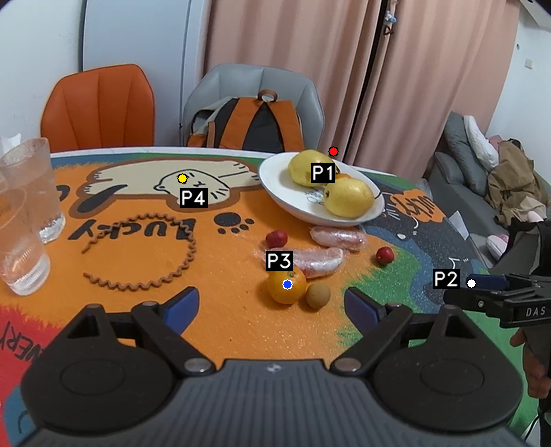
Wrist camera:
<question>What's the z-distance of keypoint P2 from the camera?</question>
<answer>Approximately 23.5 centimeters.</answer>
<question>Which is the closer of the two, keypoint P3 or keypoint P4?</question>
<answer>Keypoint P3.</answer>
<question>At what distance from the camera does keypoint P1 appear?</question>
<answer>Approximately 168.8 centimeters.</answer>
